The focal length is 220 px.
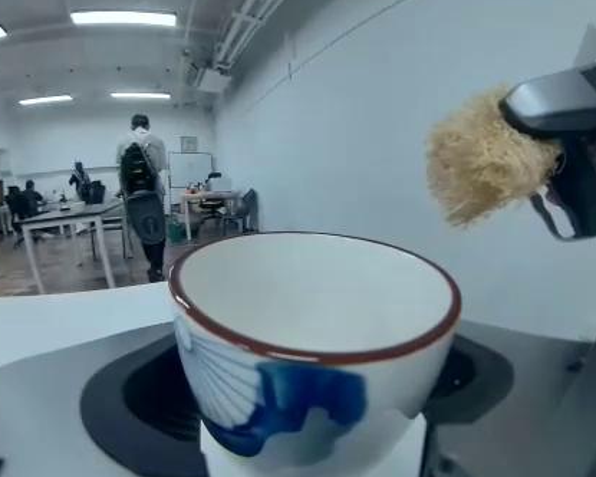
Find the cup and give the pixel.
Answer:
(313, 339)

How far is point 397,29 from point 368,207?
135.3 cm

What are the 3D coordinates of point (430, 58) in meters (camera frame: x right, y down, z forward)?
(0.817, -1.083, 0.925)

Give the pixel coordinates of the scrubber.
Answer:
(483, 157)

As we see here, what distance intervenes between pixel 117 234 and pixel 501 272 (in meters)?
5.372

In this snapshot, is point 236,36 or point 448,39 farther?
point 236,36

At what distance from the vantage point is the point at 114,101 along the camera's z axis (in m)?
3.884

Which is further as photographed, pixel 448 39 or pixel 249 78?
pixel 249 78

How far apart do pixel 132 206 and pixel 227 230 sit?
2.475 m

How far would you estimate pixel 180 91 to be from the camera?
3.919m

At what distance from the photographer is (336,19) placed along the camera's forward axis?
54.45 inches

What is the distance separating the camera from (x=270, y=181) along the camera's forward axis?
291.7 centimetres

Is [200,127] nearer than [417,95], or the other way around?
[417,95]

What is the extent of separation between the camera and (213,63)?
9.549ft

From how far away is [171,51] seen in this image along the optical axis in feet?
9.675

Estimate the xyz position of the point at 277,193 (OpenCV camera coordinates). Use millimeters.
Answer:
(-266, -591, 2792)

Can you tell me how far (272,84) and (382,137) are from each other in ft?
6.596

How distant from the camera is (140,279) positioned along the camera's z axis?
6.890ft

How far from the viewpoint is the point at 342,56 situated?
1468 mm
